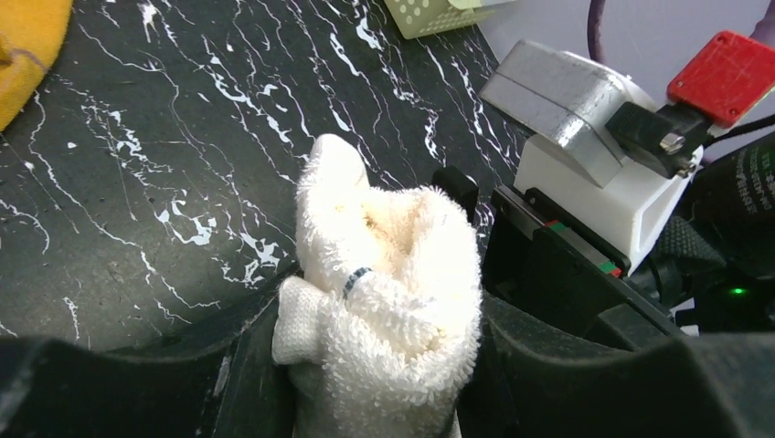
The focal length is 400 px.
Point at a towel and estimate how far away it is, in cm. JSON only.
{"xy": [375, 341], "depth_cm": 7.8}
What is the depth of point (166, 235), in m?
0.286
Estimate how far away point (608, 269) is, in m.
0.133
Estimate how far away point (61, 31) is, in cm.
26.6
